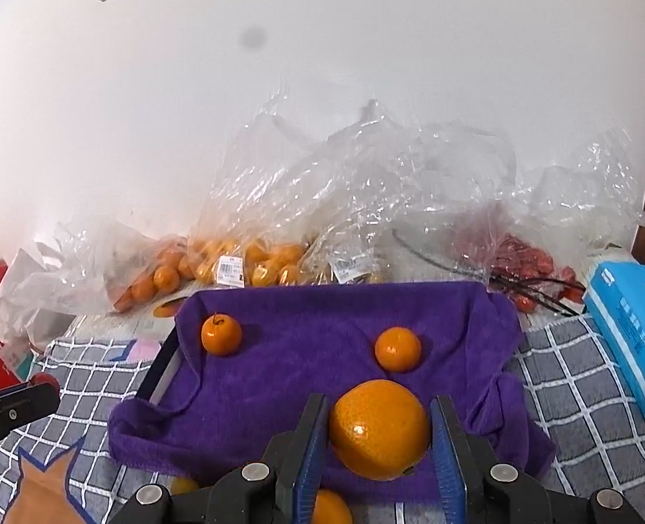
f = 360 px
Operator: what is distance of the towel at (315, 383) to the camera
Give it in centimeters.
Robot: Approx. 30.8 centimeters.
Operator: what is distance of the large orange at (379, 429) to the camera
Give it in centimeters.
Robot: Approx. 9.8 centimeters.
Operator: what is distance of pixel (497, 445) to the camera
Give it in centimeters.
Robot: Approx. 20.7 centimeters.
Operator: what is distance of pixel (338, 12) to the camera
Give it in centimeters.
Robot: Approx. 37.0 centimeters.
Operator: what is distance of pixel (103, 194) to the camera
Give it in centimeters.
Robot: Approx. 54.6 centimeters.
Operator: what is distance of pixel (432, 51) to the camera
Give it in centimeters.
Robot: Approx. 37.8 centimeters.
